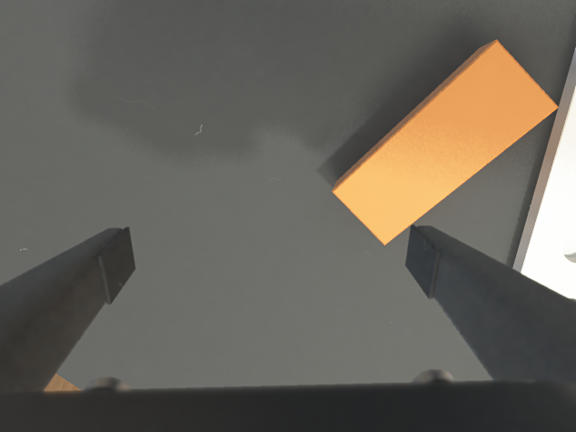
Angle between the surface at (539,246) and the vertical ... 90 degrees
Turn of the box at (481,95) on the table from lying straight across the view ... 46 degrees
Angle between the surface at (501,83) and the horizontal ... 0 degrees
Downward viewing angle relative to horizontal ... 69 degrees
